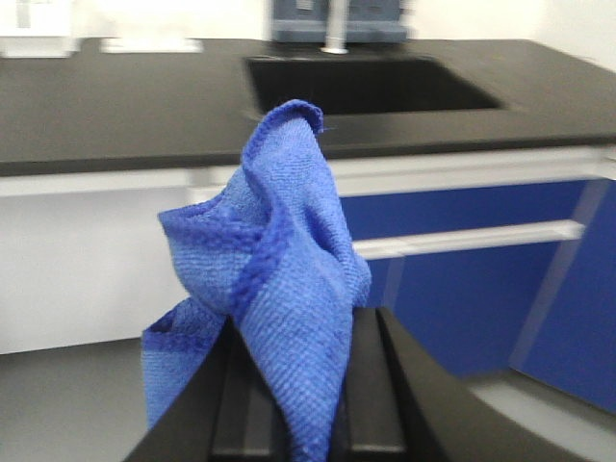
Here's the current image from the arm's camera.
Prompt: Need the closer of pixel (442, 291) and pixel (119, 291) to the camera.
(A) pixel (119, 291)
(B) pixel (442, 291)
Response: B

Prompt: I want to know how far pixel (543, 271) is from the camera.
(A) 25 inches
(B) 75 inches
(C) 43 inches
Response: C

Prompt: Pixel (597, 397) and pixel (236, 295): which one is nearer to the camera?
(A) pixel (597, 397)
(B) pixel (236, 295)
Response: B

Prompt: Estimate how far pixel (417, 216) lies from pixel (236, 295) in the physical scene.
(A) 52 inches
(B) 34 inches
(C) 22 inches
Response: B

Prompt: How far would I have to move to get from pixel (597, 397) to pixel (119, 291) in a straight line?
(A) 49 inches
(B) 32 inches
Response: A

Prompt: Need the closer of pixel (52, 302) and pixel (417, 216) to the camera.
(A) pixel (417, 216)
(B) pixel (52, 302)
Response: A

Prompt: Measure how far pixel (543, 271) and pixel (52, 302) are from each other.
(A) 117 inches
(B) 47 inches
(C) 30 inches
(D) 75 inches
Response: B

